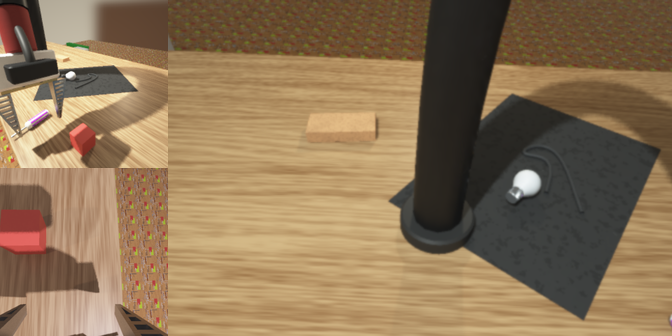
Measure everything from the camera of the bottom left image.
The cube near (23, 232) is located 84 mm from the end effector's fingertips.
